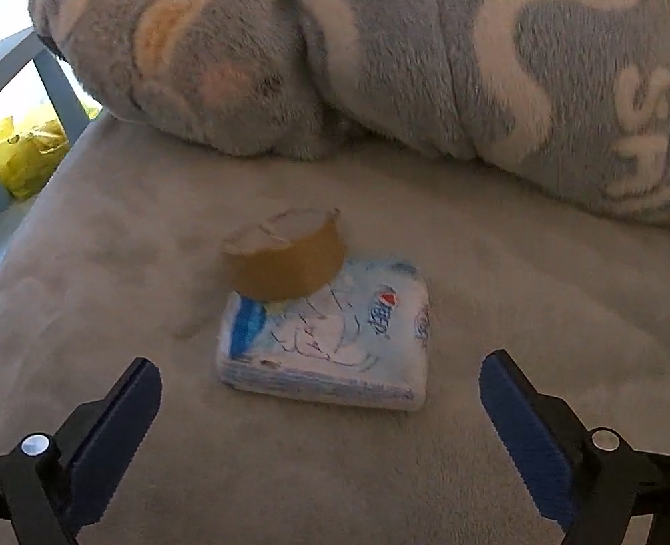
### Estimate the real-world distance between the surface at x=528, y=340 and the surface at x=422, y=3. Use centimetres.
15.0 centimetres

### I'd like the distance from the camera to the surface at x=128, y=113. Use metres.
0.186 metres

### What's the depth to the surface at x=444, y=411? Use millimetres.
138 millimetres

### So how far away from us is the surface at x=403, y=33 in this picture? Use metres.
0.151 metres

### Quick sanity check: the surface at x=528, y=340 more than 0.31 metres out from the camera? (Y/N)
N

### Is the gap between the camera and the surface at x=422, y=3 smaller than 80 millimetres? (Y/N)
N

